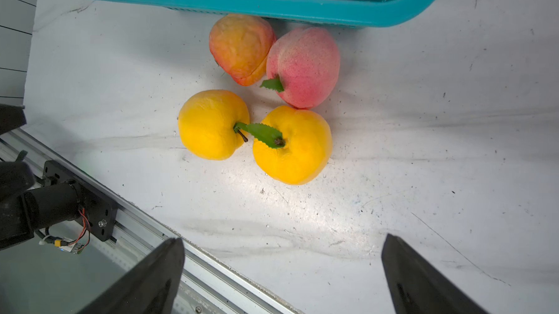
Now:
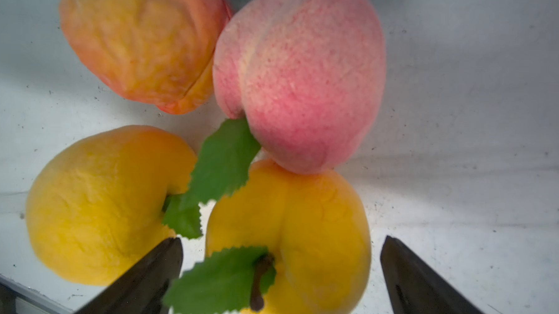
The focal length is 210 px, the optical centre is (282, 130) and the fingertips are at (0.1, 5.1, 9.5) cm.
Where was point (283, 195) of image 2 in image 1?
[290, 112]
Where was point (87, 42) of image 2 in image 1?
[222, 46]
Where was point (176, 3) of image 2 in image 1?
[255, 34]
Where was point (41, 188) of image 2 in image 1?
[190, 103]
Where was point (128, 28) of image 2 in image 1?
[238, 42]
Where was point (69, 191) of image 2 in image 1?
[203, 104]
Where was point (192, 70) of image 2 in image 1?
[257, 62]
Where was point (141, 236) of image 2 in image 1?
[227, 131]
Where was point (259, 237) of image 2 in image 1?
[279, 128]
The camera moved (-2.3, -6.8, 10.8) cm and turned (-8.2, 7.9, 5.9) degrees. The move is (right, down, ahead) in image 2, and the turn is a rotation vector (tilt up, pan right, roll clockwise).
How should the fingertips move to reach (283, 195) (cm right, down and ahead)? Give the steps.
Match in image 1: (290, 112)
Lens distortion: small
With the camera's turn undone = (290, 112) rotated by (8.2, -7.9, -5.9) degrees = (257, 82)
Disparity in y = 82 - 195 = -113 px
Pixels from centre = 82 - 130 = -48 px
Depth = (focal length * move down - pixels from centre * move ahead) / disparity = (210 * (-6.8) - (-48) * 10.8) / (-113) = (-1428 - (-518.4)) / (-113) = -909.6 / (-113) = 8.0 cm
Right of the camera ~ 0.0 cm
Down from the camera ~ 2.3 cm
Offset = (right, down, depth) - fingertips = (0.0, 2.3, 8.0) - (0.1, 5.1, 9.5) = (-0.1, -2.8, -1.5) cm
Would the fingertips close on that exact spot? no
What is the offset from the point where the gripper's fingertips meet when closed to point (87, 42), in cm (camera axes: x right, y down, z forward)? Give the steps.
Match in image 1: (222, 46)
Lens distortion: small
With the camera's turn undone = (222, 46) rotated by (8.2, -7.9, -5.9) degrees = (172, 12)
Disparity in x = 172 - 87 = 85 px
Pixels from centre = 172 - 282 = -110 px
Depth = (focal length * move right - pixels from centre * move ahead) / disparity = (210 * (-2.3) - (-110) * 10.8) / 85 = (-483 - (-1188)) / 85 = 705 / 85 = 8.3 cm
Right of the camera ~ -7.7 cm
Down from the camera ~ -3.3 cm
Offset = (right, down, depth) - fingertips = (-7.7, -3.3, 8.3) - (0.1, 5.1, 9.5) = (-7.8, -8.4, -1.2) cm
Would the fingertips close on that exact spot? no
